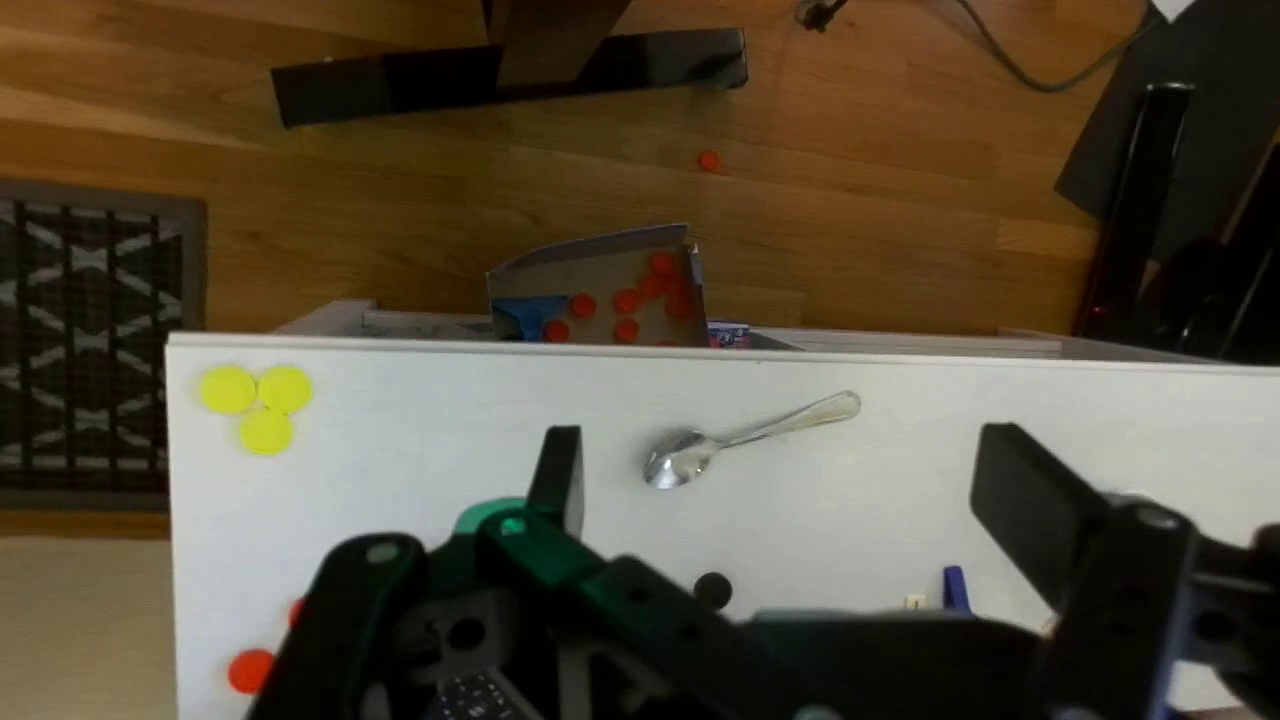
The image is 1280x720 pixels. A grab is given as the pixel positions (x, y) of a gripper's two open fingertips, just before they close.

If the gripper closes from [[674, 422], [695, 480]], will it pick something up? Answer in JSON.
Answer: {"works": true}

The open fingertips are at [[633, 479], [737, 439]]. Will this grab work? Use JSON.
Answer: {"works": true}

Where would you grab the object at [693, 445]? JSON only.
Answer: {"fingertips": [[666, 408], [688, 499]]}

